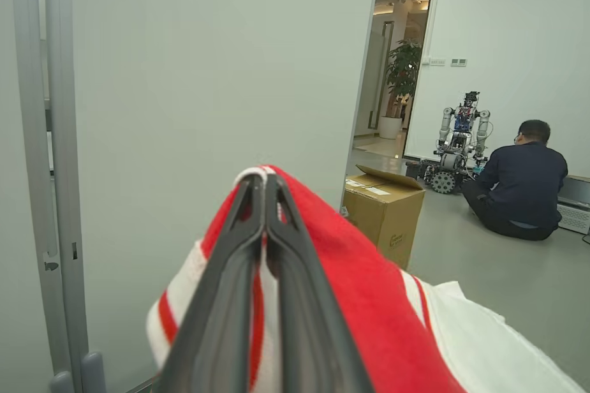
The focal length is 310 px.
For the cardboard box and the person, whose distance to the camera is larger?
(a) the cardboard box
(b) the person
b

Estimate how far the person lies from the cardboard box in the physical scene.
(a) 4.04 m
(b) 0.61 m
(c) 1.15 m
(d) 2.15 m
c

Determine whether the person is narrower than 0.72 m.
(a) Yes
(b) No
a

